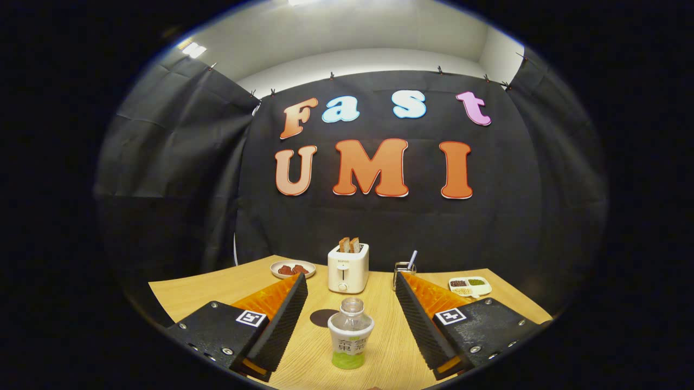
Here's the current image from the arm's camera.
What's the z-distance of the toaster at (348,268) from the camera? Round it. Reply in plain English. I'd estimate 48 centimetres.
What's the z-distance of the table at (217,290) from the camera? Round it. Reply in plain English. I'd estimate 38 centimetres.
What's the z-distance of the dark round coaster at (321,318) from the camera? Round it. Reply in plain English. I'd estimate 35 centimetres.
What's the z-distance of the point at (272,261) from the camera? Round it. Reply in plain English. I'd estimate 75 centimetres.
